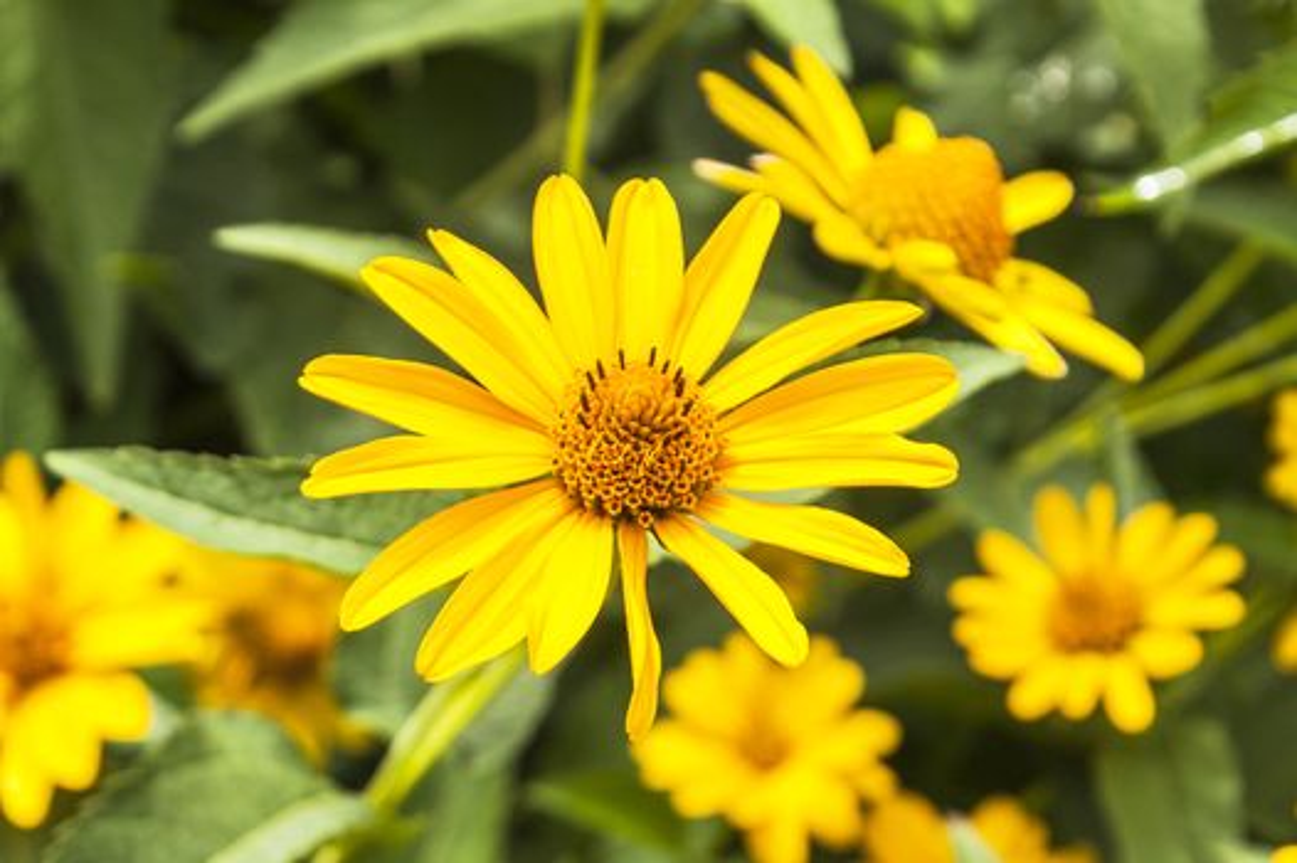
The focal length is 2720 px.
Q1. Q: distance between the yellow flower @ (x=617, y=435) and the background yellow flower @ (x=913, y=210) (inches)? No need to be exact. Answer in a sentence.
A1. The yellow flower @ (x=617, y=435) and the background yellow flower @ (x=913, y=210) are 2 inches apart.

Q2. Determine whether the yellow flower @ (x=617, y=435) is narrower than 5.4 inches.
A2. yes

